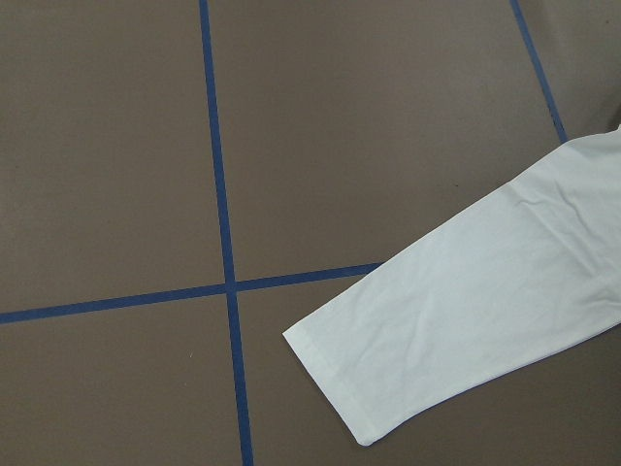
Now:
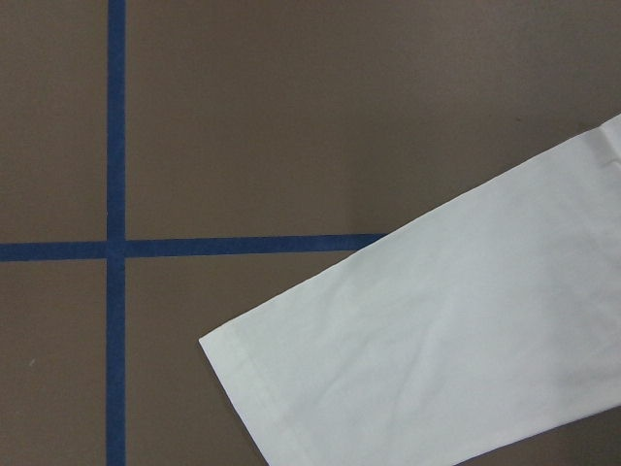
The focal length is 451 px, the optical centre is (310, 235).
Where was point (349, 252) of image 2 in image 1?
[364, 275]
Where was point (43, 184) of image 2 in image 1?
[189, 256]
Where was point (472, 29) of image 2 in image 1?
[419, 138]
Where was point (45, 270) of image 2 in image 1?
[194, 302]
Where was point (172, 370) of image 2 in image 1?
[269, 352]
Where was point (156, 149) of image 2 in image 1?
[247, 229]
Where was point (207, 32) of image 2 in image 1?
[267, 163]
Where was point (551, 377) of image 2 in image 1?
[503, 338]
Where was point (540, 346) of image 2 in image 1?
[493, 319]
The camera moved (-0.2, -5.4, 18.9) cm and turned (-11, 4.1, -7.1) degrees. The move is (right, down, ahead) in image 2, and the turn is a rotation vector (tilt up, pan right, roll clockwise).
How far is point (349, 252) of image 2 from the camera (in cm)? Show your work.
In image 1: (364, 275)
Lens distortion: small
Corrected for the turn = (364, 275) rotated by (11, -4.1, 7.1) degrees = (332, 193)
Parallax in y = 193 − 252 = -59 px
Pixels from centre = 193 − 235 = -42 px
Depth = (focal length × move down − pixels from centre × move ahead) / parallax = (451 × (-5.4) − (-42) × 18.9) / (-59) = (-2435.4 − (-793.8)) / (-59) = -1641.6 / (-59) = 27.8 cm
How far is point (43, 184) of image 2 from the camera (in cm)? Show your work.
In image 1: (189, 256)
Lens distortion: small
Corrected for the turn = (189, 256) rotated by (11, -4.1, 7.1) degrees = (156, 151)
Parallax in x = 156 − 43 = 113 px
Pixels from centre = 156 − 310 = -154 px
Depth = (focal length × move right − pixels from centre × move ahead) / parallax = (451 × (-0.2) − (-154) × 18.9) / 113 = (-90.2 − (-2910.6)) / 113 = 2820.4 / 113 = 25.0 cm
